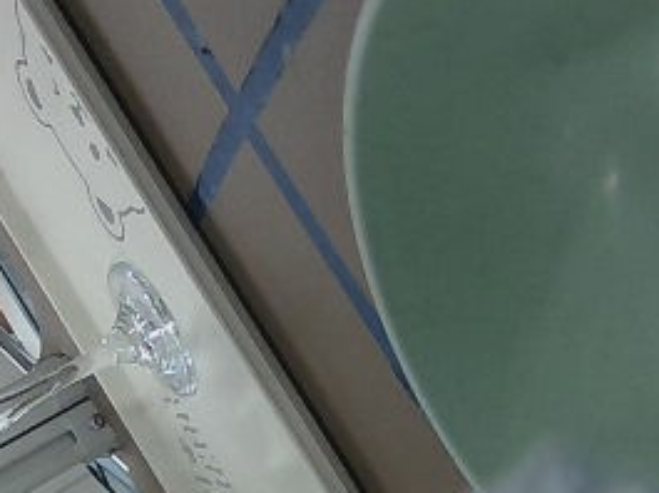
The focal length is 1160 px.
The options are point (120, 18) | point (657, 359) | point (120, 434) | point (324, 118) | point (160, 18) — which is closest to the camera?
point (657, 359)

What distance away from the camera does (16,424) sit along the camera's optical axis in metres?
0.676

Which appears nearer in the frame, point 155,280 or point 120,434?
point 155,280

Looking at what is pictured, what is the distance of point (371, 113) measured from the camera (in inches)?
7.45

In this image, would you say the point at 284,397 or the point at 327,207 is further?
the point at 284,397

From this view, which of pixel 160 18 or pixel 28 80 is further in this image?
pixel 28 80

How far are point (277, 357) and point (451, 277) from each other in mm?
224

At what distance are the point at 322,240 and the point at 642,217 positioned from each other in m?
0.154

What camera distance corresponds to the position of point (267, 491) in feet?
1.658

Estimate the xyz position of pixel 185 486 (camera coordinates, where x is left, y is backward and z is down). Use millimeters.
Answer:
(77, -608, 128)

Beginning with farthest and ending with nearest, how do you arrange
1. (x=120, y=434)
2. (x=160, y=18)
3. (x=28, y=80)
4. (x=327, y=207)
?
(x=120, y=434) → (x=28, y=80) → (x=160, y=18) → (x=327, y=207)

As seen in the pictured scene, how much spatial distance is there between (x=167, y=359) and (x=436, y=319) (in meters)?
0.328

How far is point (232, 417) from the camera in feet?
1.636

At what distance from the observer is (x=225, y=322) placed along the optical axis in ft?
1.380

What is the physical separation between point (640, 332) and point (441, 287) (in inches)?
1.42

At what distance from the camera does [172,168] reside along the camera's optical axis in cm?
42.5

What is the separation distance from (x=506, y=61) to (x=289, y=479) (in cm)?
31.1

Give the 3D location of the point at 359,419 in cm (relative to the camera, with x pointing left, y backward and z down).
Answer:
(-1.0, -39.3, 5.9)

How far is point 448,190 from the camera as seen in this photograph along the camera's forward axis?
205 millimetres

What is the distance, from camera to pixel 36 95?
0.517m

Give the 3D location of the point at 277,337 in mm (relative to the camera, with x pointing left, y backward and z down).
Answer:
(19, -421, 33)

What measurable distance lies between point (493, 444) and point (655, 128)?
6.1 centimetres

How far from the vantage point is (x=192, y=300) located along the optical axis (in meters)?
0.468
